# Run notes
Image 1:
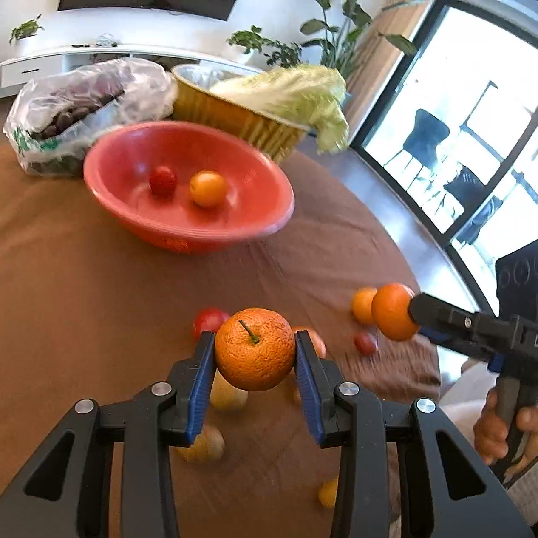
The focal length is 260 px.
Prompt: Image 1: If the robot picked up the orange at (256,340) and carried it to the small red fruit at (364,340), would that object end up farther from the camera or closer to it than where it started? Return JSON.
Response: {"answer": "farther"}

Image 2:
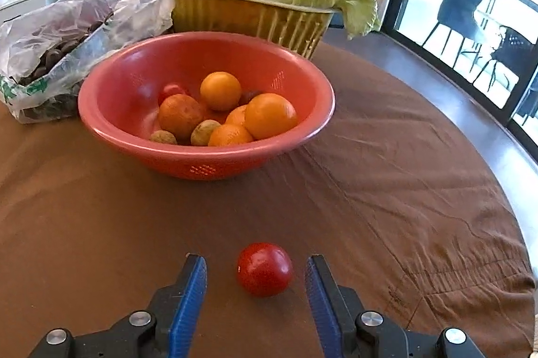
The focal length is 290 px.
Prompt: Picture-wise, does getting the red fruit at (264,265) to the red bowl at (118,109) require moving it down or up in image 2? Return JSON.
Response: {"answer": "up"}

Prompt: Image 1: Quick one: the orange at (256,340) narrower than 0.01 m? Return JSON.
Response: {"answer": false}

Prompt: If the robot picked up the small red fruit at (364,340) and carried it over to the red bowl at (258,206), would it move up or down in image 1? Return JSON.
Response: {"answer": "up"}

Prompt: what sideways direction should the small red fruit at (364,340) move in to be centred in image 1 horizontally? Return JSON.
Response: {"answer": "left"}

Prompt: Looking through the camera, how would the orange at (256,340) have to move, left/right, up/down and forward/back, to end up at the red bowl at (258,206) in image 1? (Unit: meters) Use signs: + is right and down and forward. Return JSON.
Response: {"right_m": 0.003, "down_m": -0.095, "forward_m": 0.156}

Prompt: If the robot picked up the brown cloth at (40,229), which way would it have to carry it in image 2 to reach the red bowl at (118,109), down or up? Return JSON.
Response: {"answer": "up"}

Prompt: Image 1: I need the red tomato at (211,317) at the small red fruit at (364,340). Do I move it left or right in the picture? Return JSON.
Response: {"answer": "right"}

